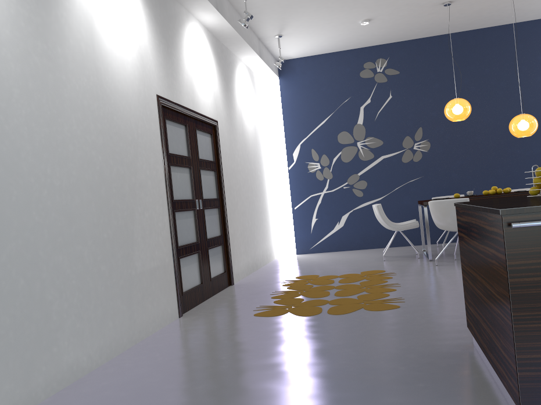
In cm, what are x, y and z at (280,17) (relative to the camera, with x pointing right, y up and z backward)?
(14, 255, -709)

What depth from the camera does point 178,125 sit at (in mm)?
5274

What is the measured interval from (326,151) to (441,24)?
2731mm

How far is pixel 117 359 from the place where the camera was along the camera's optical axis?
3525 mm

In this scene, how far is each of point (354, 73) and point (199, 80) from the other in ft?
12.8

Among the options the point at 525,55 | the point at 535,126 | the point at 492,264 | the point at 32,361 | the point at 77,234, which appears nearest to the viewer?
the point at 492,264

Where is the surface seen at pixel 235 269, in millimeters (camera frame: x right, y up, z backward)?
(-446, -858, -6577)

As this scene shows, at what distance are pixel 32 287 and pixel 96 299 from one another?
64 cm

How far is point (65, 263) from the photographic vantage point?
315 cm

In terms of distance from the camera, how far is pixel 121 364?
339 cm

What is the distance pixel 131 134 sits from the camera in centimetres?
416

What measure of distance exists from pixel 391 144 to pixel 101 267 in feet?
21.0

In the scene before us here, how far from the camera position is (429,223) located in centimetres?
876

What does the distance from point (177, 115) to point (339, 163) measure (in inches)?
174

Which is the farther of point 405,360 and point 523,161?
point 523,161

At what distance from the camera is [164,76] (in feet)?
16.2

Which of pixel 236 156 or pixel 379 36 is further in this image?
pixel 379 36

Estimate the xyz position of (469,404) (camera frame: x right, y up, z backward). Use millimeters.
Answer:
(869, -883, -2239)

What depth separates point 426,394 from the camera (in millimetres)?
2394

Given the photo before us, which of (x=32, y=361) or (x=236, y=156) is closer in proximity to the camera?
(x=32, y=361)

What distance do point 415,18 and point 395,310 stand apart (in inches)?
205

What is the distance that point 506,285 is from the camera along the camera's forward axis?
1943 millimetres

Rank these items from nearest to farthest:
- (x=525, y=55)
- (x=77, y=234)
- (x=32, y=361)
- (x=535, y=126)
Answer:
(x=32, y=361) < (x=77, y=234) < (x=535, y=126) < (x=525, y=55)
